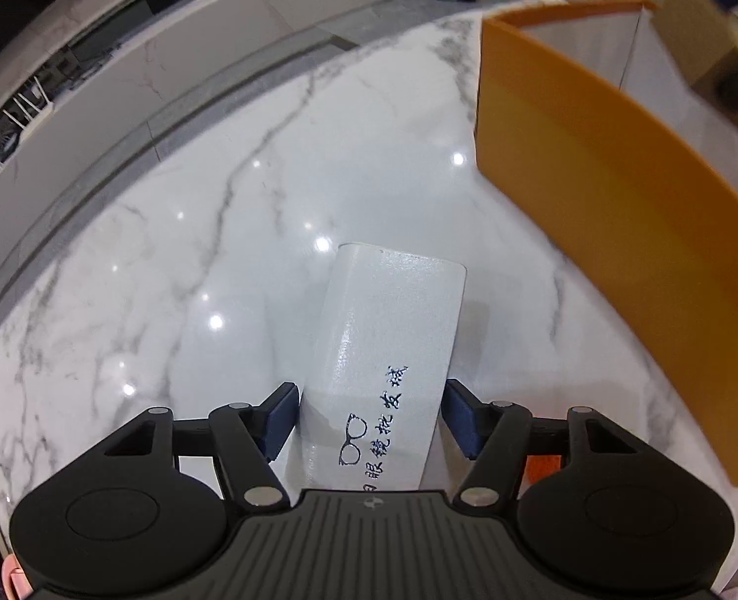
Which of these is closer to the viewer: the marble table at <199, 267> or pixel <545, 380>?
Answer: pixel <545, 380>
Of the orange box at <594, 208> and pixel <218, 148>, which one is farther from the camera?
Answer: pixel <218, 148>
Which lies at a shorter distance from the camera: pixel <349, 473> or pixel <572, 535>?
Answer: pixel <572, 535>
